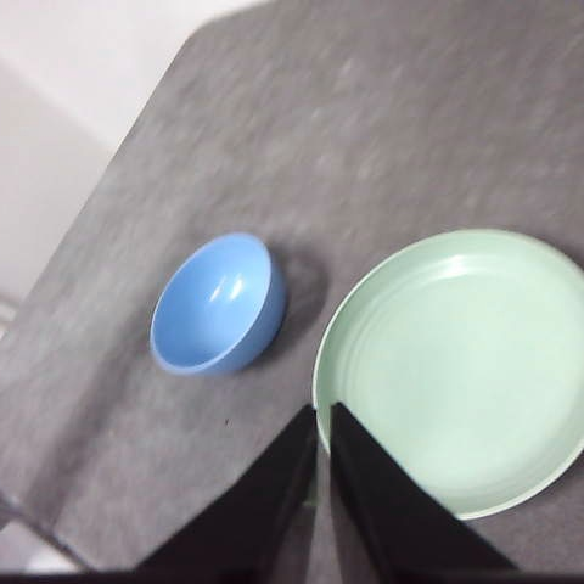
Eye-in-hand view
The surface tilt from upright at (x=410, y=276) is 50 deg.
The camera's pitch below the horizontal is 42 deg.
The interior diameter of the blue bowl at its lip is 13.1 cm.
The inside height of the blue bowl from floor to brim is 5.1 cm.
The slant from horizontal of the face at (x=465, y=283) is 10 deg.
